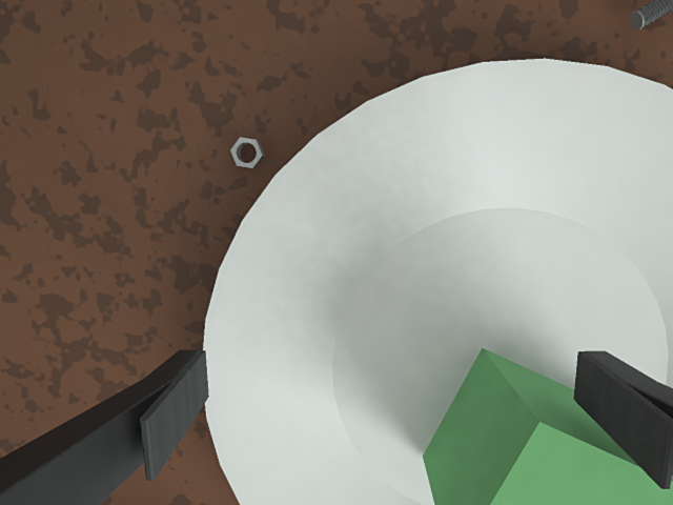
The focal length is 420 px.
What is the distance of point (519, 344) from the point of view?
0.15m

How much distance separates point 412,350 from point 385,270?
0.03 meters

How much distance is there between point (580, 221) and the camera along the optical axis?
14.5cm

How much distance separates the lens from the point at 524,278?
15.0cm

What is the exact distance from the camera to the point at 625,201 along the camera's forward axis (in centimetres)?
13.9

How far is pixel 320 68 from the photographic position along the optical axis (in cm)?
14.5

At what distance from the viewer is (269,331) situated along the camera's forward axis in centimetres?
14.9

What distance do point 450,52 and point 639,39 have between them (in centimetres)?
6.2

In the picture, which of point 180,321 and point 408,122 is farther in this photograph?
point 180,321

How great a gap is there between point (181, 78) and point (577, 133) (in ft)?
0.43

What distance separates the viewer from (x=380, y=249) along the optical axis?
149 mm

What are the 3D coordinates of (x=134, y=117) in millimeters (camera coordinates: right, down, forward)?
(-72, -48, 150)

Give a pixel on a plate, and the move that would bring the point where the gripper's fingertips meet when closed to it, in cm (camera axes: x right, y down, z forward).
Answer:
(436, 270), offset (2.0, -3.0, 2.5)

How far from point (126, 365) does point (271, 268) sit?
0.07 meters

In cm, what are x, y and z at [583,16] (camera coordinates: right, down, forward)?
(8.1, -7.7, 13.9)

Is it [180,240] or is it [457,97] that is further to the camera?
[180,240]

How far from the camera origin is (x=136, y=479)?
174 millimetres

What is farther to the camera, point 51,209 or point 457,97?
point 51,209

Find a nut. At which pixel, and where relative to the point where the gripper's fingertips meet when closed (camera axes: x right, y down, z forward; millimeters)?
(238, 149), offset (-49, -72, 21)

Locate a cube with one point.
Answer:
[528, 446]
